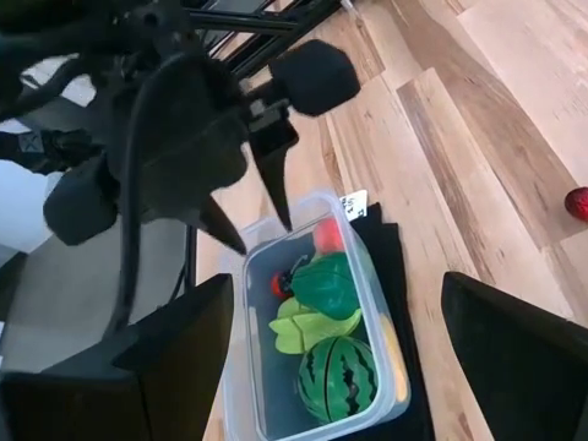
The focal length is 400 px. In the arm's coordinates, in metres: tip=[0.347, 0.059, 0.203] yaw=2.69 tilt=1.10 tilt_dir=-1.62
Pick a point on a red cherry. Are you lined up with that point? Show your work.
Red cherry: pixel (587, 202)
Spot straight below the gripper: (523, 402)
Error right in the image ≈ 0.074 m
Error up in the image ≈ 0.110 m
Image right, in the arm's axes = (cos(yaw), sin(yaw)) = (cos(2.69), sin(2.69)) = (-0.900, 0.436)
Image up, in the arm's axes = (-sin(yaw), cos(yaw)) = (-0.436, -0.900)
Move = error right * image right + error up * image up = 0.074 * (-0.900, 0.436) + 0.110 * (-0.436, -0.900) = (-0.115, -0.067) m
New position = tip + move = (0.347, 0.059) + (-0.115, -0.067) = (0.232, -0.008) m
Distance to move = sqrt((-0.115)^2 + (-0.067)^2) = 0.133 m
Lined up (within 0.02 m)? 0.133 >= 0.02, so no
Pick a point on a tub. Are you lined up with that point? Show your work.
Tub: pixel (243, 368)
Spot straight below the gripper: (523, 402)
Error right in the image ≈ -0.184 m
Error up in the image ≈ 0.036 m
Image right, in the arm's axes = (cos(yaw), sin(yaw)) = (cos(2.69), sin(2.69)) = (-0.900, 0.436)
Image up, in the arm's axes = (-sin(yaw), cos(yaw)) = (-0.436, -0.900)
Move = error right * image right + error up * image up = -0.184 * (-0.900, 0.436) + 0.036 * (-0.436, -0.900) = (0.150, -0.113) m
New position = tip + move = (0.347, 0.059) + (0.150, -0.113) = (0.497, -0.054) m
Distance to move = sqrt(0.150^2 + (-0.113)^2) = 0.188 m
Lined up (within 0.02 m)? 0.188 >= 0.02, so no
